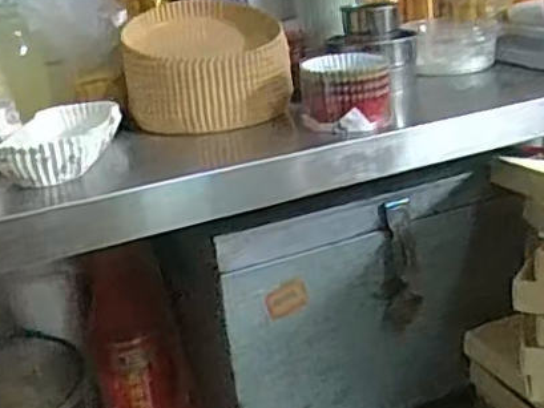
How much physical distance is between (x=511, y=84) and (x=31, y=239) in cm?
52.7

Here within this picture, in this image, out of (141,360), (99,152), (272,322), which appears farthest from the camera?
(141,360)

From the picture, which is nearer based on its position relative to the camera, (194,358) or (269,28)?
(269,28)

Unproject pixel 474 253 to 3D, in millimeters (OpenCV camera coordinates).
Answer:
(197, 48, 754)

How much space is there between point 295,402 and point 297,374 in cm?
2.9

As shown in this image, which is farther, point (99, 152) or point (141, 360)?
point (141, 360)

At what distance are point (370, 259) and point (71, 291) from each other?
0.31 m

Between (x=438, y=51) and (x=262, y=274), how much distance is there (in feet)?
1.11

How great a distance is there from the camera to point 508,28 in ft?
2.66

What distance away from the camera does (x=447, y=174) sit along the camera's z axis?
2.389 feet

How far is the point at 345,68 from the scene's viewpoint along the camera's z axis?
637 mm

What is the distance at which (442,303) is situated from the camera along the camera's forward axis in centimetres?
75.9

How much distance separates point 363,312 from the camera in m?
0.74

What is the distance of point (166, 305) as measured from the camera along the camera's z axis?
0.81 metres

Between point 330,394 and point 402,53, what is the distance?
34.4 cm

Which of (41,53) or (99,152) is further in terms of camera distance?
(41,53)

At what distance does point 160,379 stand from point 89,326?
3.53 inches

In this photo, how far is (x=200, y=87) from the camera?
26.65 inches

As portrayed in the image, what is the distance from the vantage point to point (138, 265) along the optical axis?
0.80m

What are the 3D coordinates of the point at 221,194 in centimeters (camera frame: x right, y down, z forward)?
(-5.0, -0.9, 77.6)

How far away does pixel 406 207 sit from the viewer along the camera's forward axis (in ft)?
2.35

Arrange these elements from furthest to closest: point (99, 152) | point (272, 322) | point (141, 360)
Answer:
point (141, 360), point (272, 322), point (99, 152)

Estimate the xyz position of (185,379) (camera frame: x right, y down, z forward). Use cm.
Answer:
(-8.8, 17.9, 80.9)
